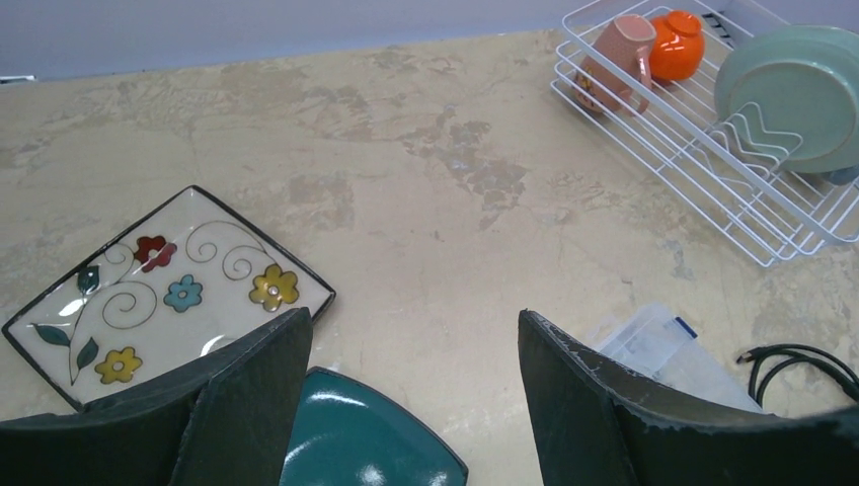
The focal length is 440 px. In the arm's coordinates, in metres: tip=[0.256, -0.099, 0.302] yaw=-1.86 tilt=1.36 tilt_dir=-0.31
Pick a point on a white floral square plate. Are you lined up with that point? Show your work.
White floral square plate: pixel (191, 278)
Spot straight below the gripper: (390, 427)
Error right in the image ≈ -0.206 m
Error up in the image ≈ 0.134 m
Image right, in the arm's axes = (cos(yaw), sin(yaw)) = (cos(-1.86), sin(-1.86)) = (-0.285, -0.958)
Image up, in the arm's axes = (-sin(yaw), cos(yaw)) = (0.958, -0.285)
Move = error right × image right + error up × image up = -0.206 × (-0.285, -0.958) + 0.134 × (0.958, -0.285) = (0.187, 0.159) m
New position = tip + move = (0.256, -0.099) + (0.187, 0.159) = (0.443, 0.060) m
Length of the move = √(0.187² + 0.159²) = 0.245 m
Lined up (within 0.02 m)? 0.245 ≥ 0.02, so no
